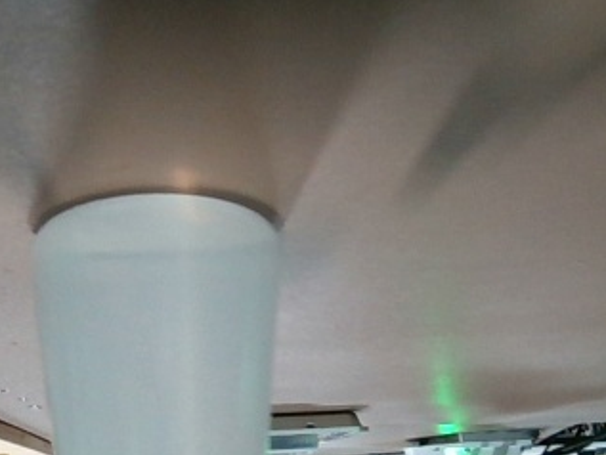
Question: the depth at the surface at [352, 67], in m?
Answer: 0.138 m

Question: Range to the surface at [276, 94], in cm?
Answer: 14.3 cm

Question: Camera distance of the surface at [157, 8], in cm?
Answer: 11.5 cm

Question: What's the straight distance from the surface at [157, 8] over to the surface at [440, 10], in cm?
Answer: 4.5 cm

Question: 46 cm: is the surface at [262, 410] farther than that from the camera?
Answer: No

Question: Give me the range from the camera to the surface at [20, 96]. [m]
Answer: 0.134 m

